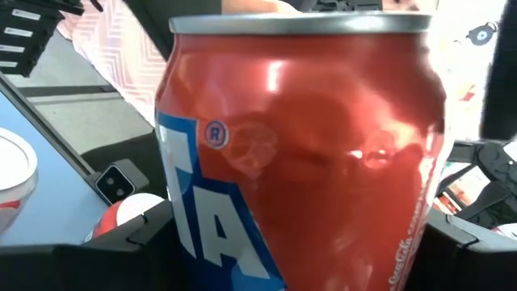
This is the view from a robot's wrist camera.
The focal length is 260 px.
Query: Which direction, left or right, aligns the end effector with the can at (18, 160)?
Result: Pretty sure it's left.
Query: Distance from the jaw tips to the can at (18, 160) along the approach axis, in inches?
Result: Approx. 2.6in.
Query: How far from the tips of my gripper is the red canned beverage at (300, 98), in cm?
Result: Something like 6.4cm.
